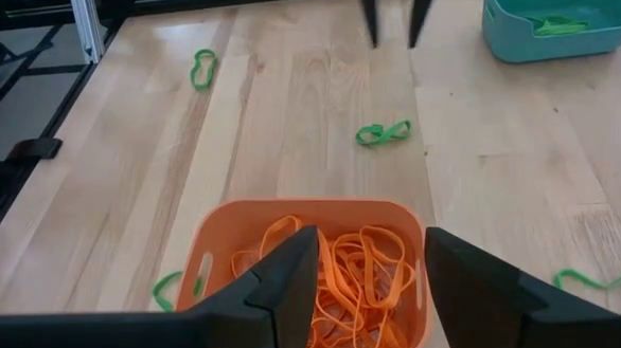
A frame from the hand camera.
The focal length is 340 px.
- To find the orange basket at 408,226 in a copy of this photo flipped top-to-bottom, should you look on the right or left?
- Right.
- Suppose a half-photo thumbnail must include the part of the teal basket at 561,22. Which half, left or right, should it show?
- Right.
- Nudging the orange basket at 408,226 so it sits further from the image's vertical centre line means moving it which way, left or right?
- Right.
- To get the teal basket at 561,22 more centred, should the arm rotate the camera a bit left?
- No.
